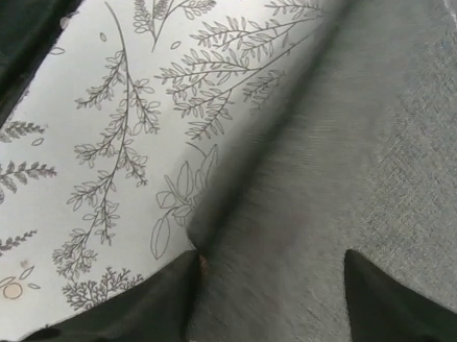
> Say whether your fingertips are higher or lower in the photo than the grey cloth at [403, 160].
lower
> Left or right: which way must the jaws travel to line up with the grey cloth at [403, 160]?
right
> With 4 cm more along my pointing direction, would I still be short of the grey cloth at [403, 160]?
yes
